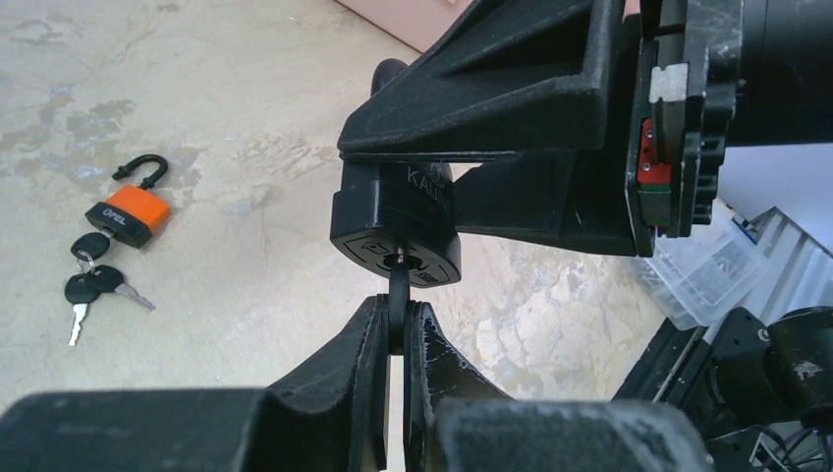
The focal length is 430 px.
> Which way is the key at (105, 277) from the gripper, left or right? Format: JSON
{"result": "left"}
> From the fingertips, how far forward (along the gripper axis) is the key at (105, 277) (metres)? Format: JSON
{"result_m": 0.114}
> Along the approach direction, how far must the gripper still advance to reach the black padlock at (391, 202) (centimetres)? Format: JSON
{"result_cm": 1.5}
